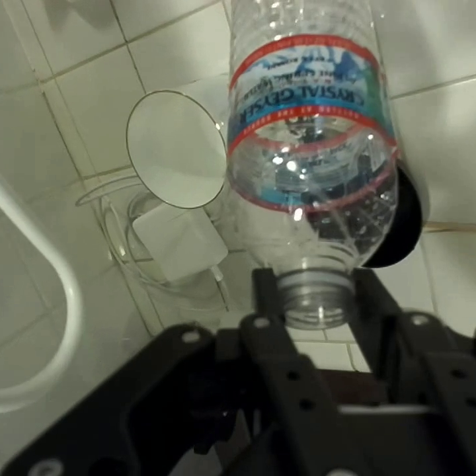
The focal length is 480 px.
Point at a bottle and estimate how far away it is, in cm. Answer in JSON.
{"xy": [312, 139], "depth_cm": 16.8}
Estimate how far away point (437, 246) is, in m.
0.392
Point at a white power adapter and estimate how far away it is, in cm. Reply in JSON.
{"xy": [180, 237], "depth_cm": 46.7}
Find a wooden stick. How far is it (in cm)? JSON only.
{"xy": [438, 225], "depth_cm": 38.3}
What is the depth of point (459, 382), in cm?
9.5
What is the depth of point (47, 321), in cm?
50.2
